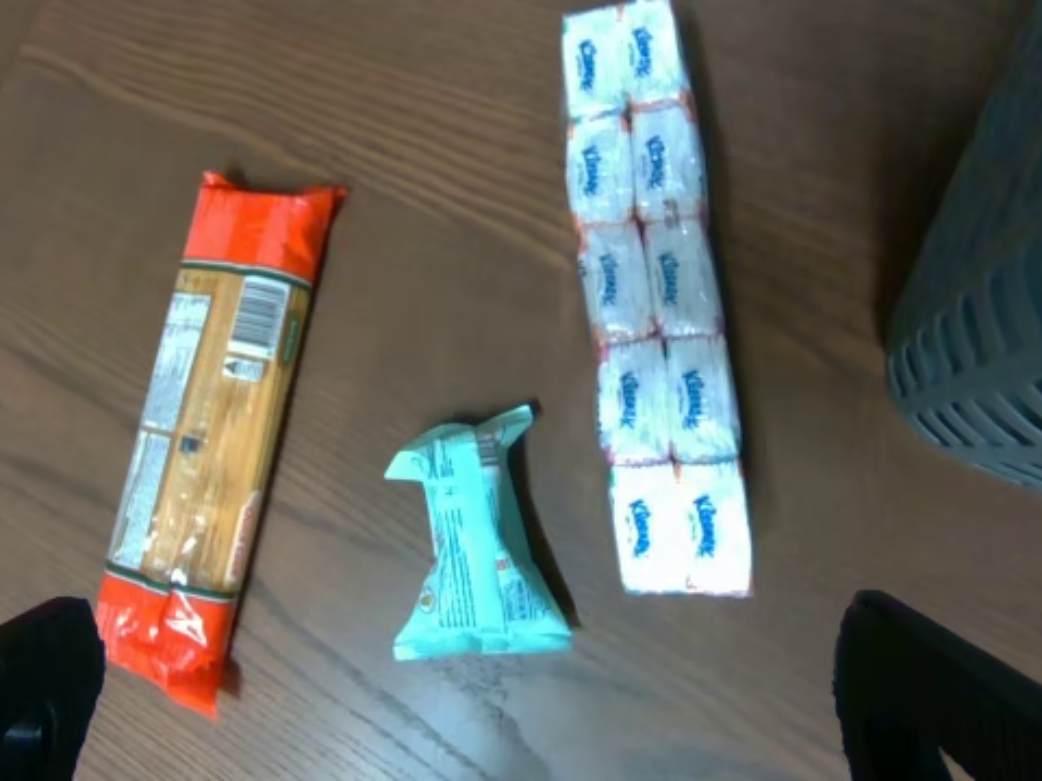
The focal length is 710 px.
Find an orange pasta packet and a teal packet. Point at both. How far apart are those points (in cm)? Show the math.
Orange pasta packet: at (252, 257), depth ≈ 40.0 cm
Teal packet: at (485, 610), depth ≈ 33.5 cm
Difference in the image plane ≈ 22.0 cm
Depth difference = 40.0 - 33.5 = 6.5 cm
Total distance = √(difference in the image plane² + depth difference²) = √(22.0² + 6.5²) = 22.9 cm
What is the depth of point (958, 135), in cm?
34.6
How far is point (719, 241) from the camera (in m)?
0.368
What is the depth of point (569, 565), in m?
0.363
